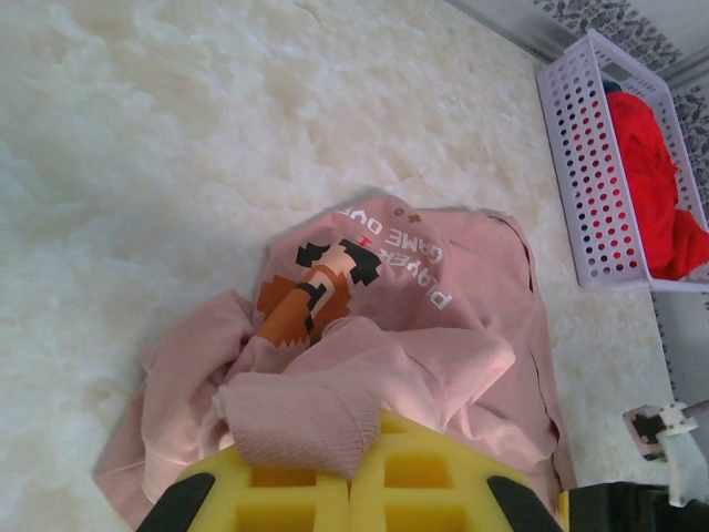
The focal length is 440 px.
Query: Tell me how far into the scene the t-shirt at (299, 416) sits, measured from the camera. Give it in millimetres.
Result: 74 millimetres
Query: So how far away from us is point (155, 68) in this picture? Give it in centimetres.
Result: 29.6 centimetres
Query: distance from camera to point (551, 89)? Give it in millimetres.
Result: 589 millimetres
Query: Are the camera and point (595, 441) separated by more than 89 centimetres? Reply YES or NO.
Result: NO
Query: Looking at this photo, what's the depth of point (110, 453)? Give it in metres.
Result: 0.228 metres
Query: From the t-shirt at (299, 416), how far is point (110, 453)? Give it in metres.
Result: 0.207 metres
